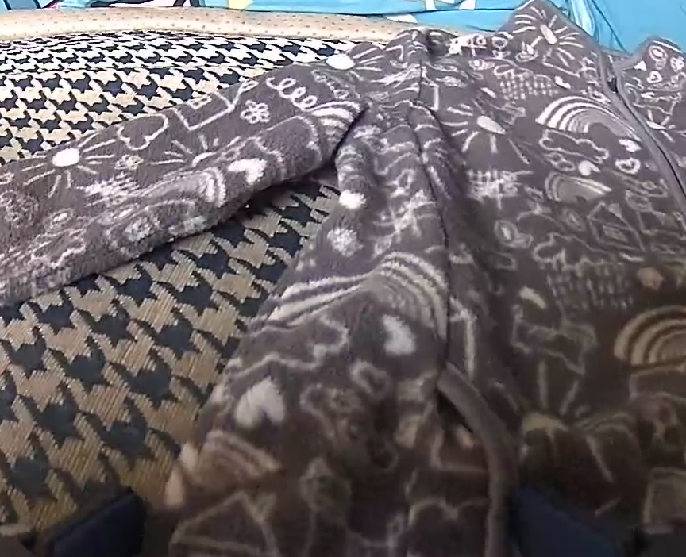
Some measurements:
- Give the depth of point (117, 345) relative to the camera. I need it in m.
- Around 0.186 m
- Is point (9, 497) more in the foreground than point (572, 420)?
- Yes
- Can you estimate how far point (9, 497) is from point (135, 403)? I need it in m.
- Around 0.048 m
- How far does the camera sit from point (447, 196)? I need it in m.
- Around 0.228 m
